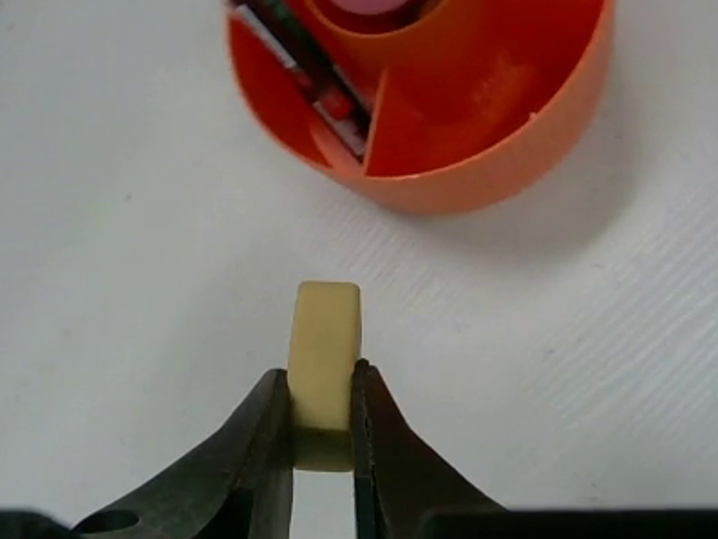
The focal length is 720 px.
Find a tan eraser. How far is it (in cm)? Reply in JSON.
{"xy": [330, 317], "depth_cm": 14.0}
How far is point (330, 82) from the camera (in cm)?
28.5
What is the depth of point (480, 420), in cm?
33.0
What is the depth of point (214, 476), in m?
0.089
